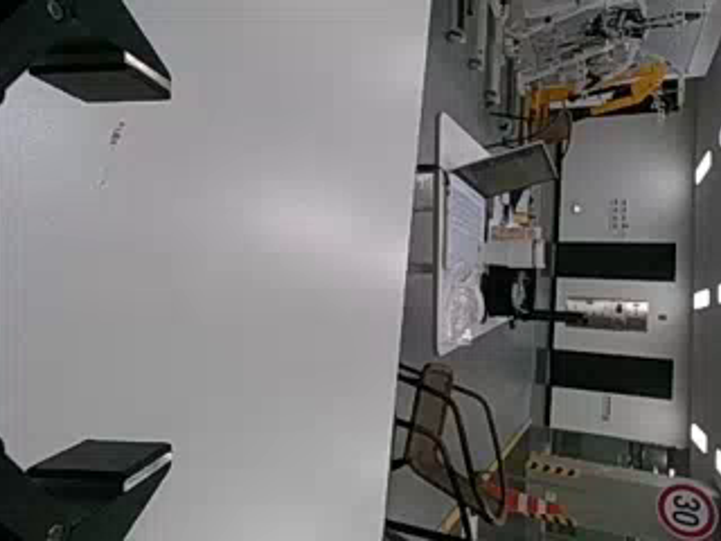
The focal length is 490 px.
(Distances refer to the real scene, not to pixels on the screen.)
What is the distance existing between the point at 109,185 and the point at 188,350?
12.6cm

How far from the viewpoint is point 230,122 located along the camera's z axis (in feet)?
1.285

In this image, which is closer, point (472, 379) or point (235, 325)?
point (235, 325)

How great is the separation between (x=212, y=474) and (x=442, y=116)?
1.006m

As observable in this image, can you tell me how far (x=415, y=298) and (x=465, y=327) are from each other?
1.874 metres

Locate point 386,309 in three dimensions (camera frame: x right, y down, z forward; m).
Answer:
(0.036, 0.052, 0.652)

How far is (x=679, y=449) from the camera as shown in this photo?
846.8cm

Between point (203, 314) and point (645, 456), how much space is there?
1052.5 cm

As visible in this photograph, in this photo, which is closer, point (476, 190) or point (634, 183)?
point (476, 190)

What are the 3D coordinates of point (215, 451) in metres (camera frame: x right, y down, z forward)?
(-0.113, 0.142, 0.393)

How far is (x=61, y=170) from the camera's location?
11.01 inches

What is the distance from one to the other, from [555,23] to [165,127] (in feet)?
17.370

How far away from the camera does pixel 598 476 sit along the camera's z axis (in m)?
6.952

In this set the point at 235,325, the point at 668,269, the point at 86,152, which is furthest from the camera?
the point at 668,269

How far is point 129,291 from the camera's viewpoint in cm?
32.0

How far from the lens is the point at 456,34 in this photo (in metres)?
3.309

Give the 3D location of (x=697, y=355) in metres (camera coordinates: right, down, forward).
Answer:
(6.080, 1.532, 8.279)

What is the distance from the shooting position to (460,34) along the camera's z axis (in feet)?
10.864

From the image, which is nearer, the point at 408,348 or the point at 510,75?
the point at 408,348

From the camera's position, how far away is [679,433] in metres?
8.464

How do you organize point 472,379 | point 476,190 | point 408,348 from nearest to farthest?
1. point 476,190
2. point 408,348
3. point 472,379

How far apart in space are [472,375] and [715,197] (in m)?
5.793

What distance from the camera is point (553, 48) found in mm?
4891
